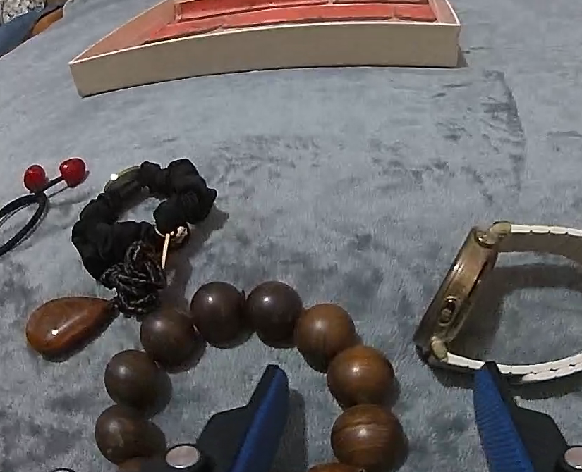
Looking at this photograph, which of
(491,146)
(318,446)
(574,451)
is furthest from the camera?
(491,146)

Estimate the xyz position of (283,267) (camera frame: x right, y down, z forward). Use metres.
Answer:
(-0.003, 0.012, 0.166)

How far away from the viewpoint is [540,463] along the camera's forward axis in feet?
0.211

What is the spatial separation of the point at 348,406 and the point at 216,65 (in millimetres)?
286

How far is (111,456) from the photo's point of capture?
0.362 feet

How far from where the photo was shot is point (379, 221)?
6.93 inches

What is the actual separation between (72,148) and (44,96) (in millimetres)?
189

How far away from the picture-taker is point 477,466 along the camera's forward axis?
0.334 feet

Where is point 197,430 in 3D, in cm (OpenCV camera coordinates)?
(-3.1, 5.9, 12.4)

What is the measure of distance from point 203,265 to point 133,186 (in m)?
0.060

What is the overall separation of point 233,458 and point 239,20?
477 millimetres

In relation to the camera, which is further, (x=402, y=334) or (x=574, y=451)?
(x=402, y=334)

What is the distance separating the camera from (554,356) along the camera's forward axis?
0.402ft

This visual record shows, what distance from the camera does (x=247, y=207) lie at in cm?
19.3

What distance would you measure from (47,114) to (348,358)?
368 millimetres

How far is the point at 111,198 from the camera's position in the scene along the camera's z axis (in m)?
0.191

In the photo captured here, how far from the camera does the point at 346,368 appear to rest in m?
0.119

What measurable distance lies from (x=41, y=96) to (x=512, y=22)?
19.73 inches

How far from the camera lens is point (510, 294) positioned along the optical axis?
0.142m

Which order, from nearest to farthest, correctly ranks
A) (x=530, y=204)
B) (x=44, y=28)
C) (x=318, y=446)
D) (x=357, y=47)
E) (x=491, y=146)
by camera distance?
1. (x=318, y=446)
2. (x=530, y=204)
3. (x=491, y=146)
4. (x=357, y=47)
5. (x=44, y=28)

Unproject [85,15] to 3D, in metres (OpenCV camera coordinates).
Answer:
(-0.475, -0.483, 0.801)

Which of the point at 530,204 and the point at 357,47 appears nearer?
the point at 530,204
